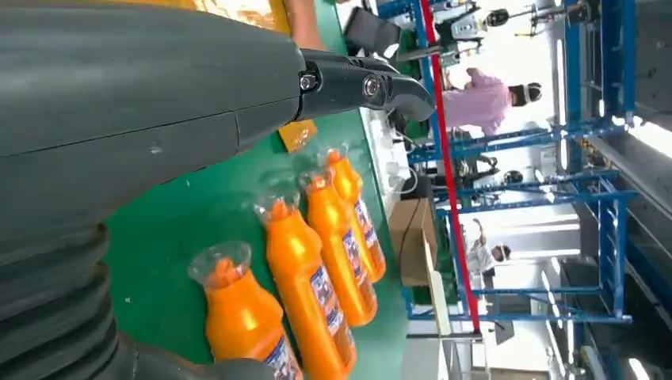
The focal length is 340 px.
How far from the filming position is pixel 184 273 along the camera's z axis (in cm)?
31.6

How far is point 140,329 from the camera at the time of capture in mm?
269

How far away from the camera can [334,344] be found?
0.449 meters

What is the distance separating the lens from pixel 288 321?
45.1 cm

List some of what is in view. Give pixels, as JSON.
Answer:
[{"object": "bottles", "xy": [305, 276]}]

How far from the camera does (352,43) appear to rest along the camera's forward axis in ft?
2.811

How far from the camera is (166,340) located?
0.289 metres

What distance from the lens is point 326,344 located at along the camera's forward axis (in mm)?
436

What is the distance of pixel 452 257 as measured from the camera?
247.8 centimetres
